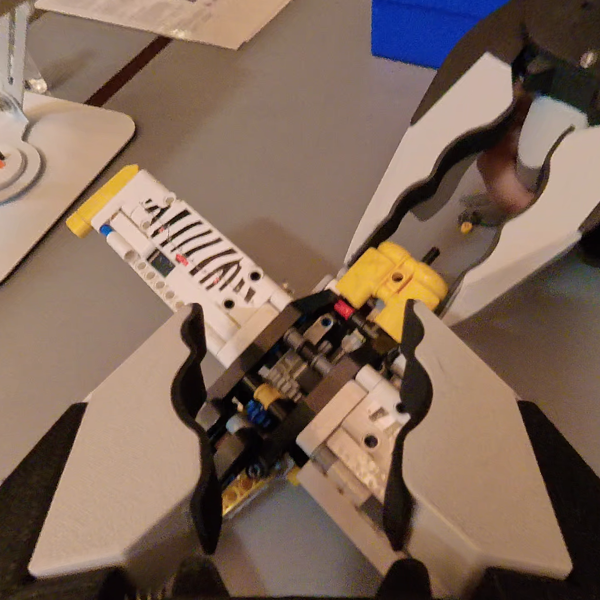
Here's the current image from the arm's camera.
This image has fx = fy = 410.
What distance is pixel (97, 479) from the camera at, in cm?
7.1 centimeters
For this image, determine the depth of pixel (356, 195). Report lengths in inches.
13.7 inches
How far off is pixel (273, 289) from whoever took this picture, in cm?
17.1 centimeters
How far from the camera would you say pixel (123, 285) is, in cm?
30.2 centimeters
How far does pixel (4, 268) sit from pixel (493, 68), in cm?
32.8 centimeters
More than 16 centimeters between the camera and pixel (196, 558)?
No
